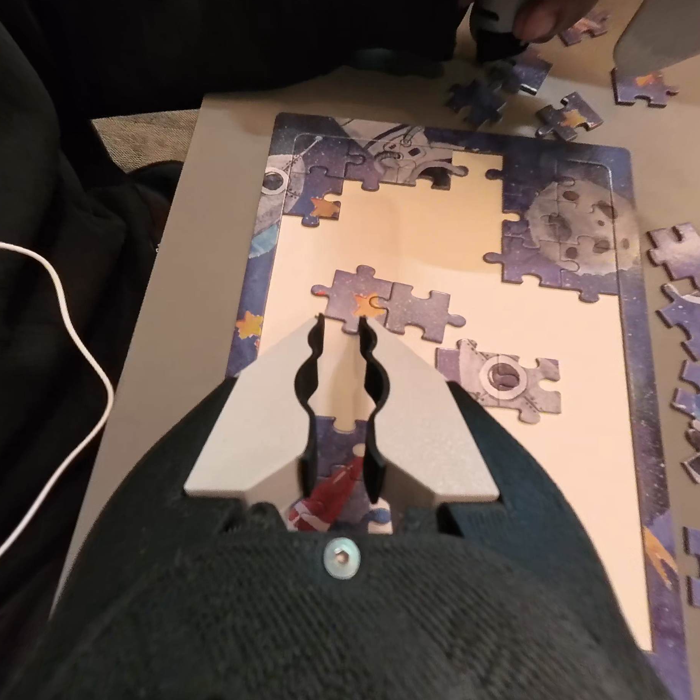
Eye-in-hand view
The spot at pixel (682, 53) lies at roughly 0.13 m from the camera.
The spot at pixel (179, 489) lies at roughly 0.06 m from the camera.
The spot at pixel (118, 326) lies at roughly 0.17 m from the camera.
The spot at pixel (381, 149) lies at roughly 0.18 m from the camera.
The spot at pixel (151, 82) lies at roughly 0.19 m from the camera.
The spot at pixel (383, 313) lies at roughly 0.16 m from the camera.
